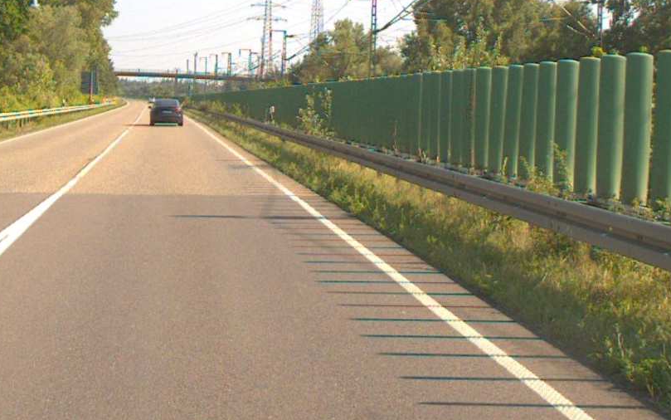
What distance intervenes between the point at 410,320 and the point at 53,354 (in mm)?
2746

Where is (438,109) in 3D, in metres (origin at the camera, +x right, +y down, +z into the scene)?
(1.44, -1.37, 19.13)

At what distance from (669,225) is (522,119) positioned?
532cm

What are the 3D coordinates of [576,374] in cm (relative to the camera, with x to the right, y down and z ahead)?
(136, 89, 793)

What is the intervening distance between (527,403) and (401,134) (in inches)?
584

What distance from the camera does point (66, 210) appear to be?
1786cm

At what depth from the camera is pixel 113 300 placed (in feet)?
33.3

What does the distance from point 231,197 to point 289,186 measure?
10.3ft

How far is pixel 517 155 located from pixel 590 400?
8.07 metres

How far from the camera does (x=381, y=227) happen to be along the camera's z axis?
16.3m

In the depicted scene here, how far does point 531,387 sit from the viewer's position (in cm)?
750

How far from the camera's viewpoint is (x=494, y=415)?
686 centimetres

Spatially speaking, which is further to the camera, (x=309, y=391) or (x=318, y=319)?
(x=318, y=319)

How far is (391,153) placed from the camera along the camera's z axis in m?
22.1

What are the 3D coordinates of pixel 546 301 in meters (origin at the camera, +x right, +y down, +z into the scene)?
(1.54, 0.63, 10.16)

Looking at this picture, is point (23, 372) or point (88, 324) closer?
point (23, 372)

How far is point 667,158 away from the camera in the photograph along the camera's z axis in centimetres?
1059

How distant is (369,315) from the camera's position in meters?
9.77

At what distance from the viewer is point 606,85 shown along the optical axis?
39.0 feet

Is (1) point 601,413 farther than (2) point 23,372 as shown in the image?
No

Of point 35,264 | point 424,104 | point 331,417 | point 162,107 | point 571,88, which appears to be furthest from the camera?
point 162,107

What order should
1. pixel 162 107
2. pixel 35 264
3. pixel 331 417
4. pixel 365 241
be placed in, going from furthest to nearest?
pixel 162 107 → pixel 365 241 → pixel 35 264 → pixel 331 417

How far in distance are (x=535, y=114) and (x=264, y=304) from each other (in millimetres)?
5305
